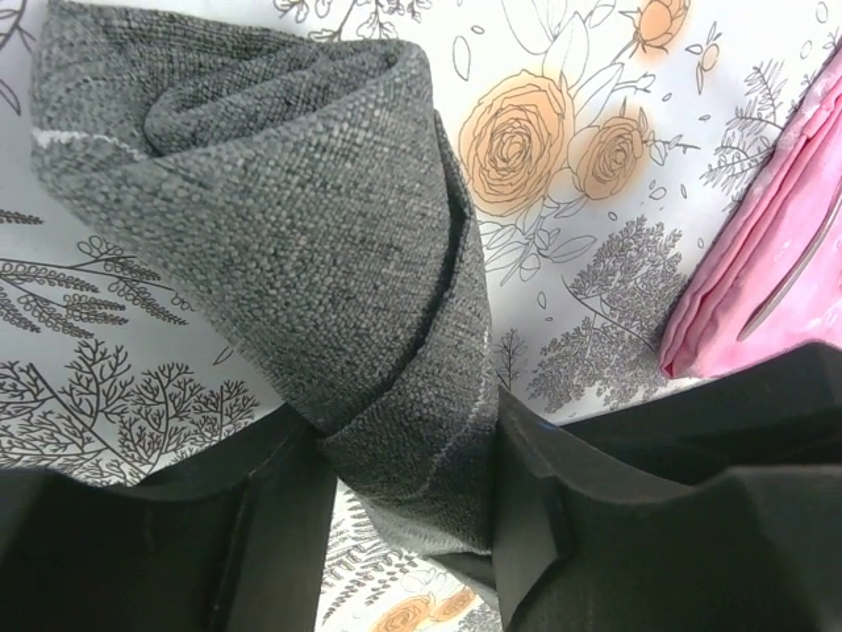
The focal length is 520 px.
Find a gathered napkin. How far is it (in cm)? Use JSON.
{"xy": [276, 167], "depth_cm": 7.4}
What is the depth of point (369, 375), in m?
0.10
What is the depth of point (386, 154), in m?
0.08
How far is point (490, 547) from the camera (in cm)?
12.4
